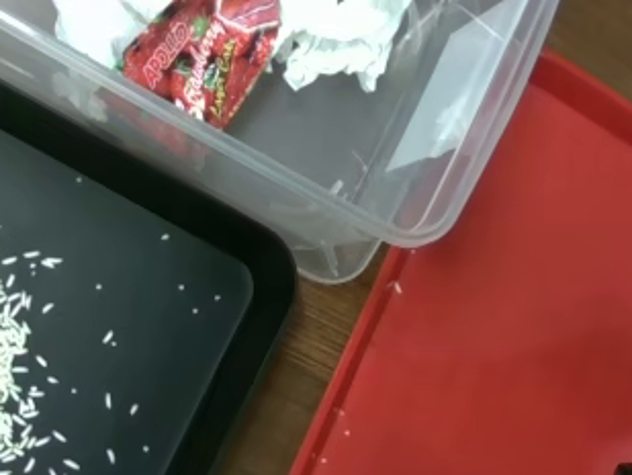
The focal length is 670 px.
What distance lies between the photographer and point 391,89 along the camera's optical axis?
1.139ft

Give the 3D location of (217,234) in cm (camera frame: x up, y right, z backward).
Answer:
(0.1, -4.5, -30.5)

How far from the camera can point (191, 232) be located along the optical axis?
0.309 metres

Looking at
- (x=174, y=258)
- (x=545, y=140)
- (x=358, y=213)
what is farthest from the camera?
(x=545, y=140)

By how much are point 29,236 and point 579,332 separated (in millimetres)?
288

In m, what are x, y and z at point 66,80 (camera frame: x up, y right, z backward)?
(0.055, -0.088, -0.233)

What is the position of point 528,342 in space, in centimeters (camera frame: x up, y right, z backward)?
(-5.7, 11.4, -35.8)

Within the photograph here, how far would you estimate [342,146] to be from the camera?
0.335m

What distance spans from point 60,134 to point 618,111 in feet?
0.985

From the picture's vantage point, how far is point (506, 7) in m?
0.289

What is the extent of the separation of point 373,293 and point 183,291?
9.4cm

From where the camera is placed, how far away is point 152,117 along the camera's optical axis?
22.0 centimetres

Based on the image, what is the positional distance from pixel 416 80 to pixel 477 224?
0.268 feet

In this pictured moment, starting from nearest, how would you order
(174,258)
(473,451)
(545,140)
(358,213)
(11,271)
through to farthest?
(358,213) < (11,271) < (174,258) < (473,451) < (545,140)

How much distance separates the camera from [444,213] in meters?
0.237

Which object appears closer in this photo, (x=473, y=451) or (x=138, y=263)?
(x=138, y=263)

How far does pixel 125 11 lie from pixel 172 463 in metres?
0.200

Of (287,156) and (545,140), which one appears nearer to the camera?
(287,156)

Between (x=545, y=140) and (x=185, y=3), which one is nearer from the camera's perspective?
(x=185, y=3)

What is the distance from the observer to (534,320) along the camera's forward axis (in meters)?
0.362

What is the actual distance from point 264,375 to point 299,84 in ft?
0.462

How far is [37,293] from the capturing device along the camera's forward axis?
0.937 ft

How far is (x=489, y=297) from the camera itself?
35.5 cm
